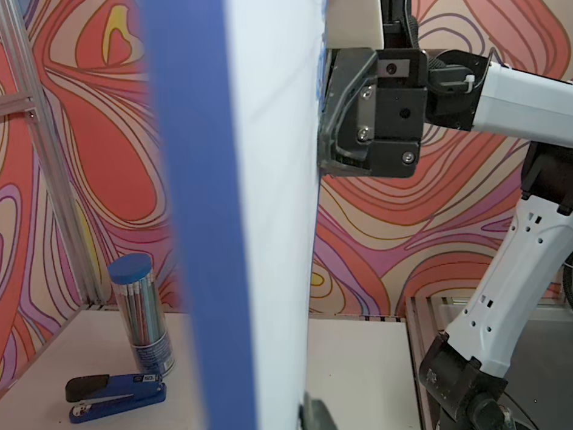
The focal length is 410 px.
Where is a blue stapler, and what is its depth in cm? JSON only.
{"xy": [102, 395], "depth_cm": 65.9}
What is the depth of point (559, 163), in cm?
43.6
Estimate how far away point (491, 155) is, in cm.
69.1
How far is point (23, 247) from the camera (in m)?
0.85
